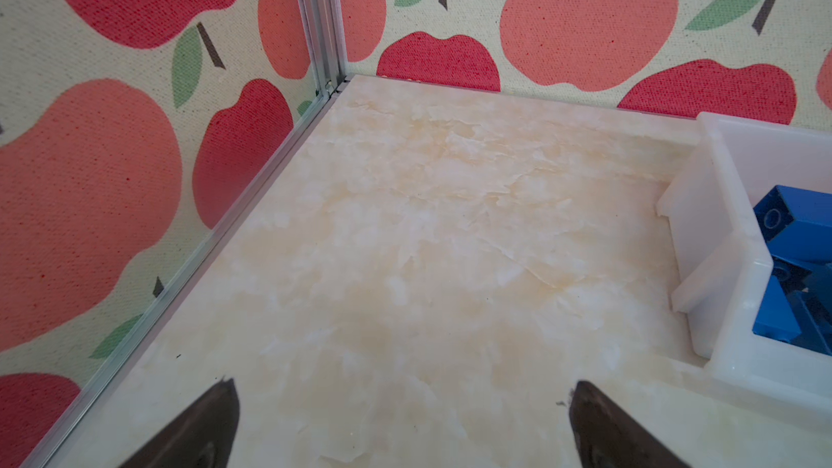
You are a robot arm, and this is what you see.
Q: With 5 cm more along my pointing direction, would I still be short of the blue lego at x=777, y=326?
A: yes
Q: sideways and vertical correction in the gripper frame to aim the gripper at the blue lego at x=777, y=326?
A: right 22.5 cm / down 6.6 cm
